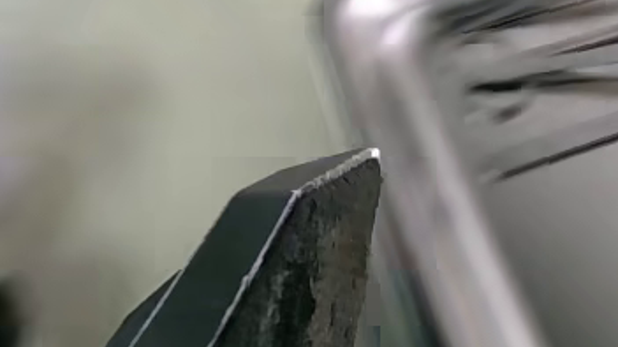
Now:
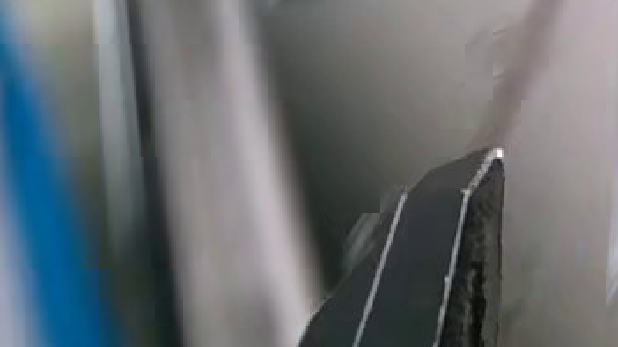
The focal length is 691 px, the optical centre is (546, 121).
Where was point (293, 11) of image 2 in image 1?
[512, 189]
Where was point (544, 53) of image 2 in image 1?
out of view
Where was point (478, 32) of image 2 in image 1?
out of view
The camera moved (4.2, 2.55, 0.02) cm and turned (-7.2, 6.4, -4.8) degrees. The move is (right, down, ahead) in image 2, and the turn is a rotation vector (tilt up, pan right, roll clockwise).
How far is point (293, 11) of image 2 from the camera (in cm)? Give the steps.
Same point in image 1: (512, 189)
Lens distortion: small
With the camera's turn undone = (512, 189) rotated by (7.2, -6.4, 4.8) degrees = (432, 96)
Shift in x = 432 - 293 = 139 px
Pixels from centre = 432 - 546 = -114 px
Depth = (focal length × move right - pixels from centre × move ahead) / shift = (691 × 4.2 - (-114) × 0.02) / 139 = (2902.2 - (-2.28)) / 139 = 2904.48 / 139 = 20.9 cm
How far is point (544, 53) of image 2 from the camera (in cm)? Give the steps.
Same point in image 1: out of view, so can't triangulate
Estimated depth ≈ 21.5 cm
